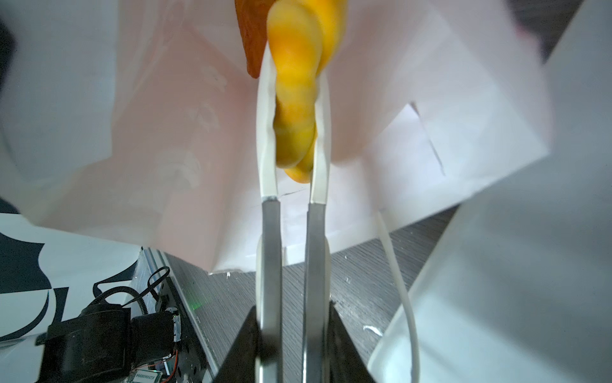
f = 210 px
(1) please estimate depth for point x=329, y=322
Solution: It's about 7.5 cm away.
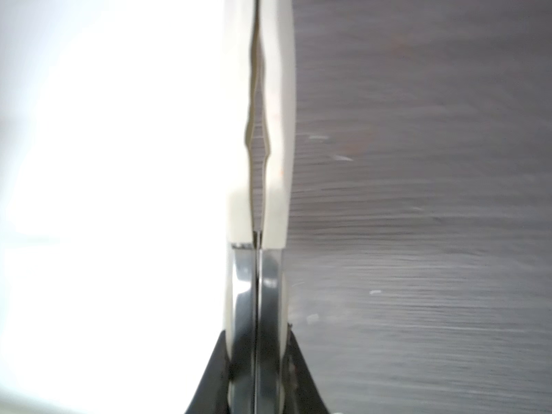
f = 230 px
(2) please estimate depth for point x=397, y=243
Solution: It's about 14.8 cm away.
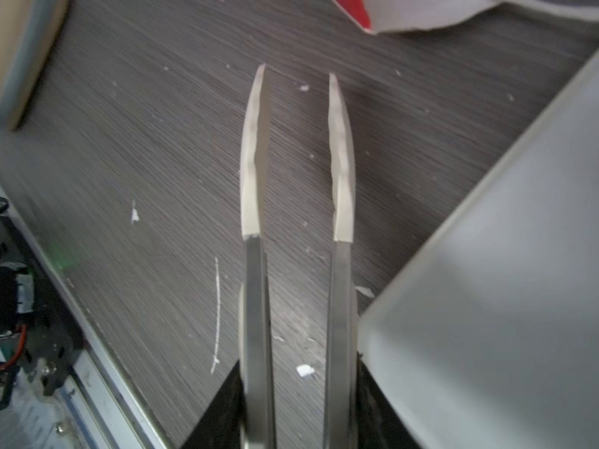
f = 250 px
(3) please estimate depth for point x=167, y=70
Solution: It's about 22.9 cm away.
